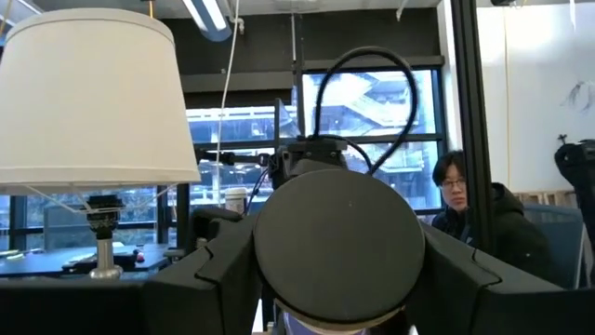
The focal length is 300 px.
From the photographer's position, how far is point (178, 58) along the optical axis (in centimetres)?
326.1

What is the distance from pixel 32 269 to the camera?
5.526 feet

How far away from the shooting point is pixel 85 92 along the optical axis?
0.322 m

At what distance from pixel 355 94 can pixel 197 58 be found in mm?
1793

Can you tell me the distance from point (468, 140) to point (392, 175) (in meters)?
2.910

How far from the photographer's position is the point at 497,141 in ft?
8.982

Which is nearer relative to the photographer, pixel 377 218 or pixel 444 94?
pixel 377 218

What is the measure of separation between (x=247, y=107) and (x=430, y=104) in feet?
6.751

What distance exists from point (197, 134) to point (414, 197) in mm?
2504

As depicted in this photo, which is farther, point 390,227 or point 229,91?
point 229,91

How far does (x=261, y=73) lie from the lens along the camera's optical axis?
3282 millimetres

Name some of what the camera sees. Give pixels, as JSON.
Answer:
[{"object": "person", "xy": [465, 205]}]

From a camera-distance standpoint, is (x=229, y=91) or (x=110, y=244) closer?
(x=110, y=244)

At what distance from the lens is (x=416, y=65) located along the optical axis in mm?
3272

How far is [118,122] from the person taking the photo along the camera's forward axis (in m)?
0.331

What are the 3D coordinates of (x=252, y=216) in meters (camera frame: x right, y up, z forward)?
(-0.016, -0.015, 0.098)

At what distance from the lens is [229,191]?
142.1 cm

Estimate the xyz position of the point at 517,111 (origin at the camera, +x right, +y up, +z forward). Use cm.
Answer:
(200.0, 54.6, 274.5)
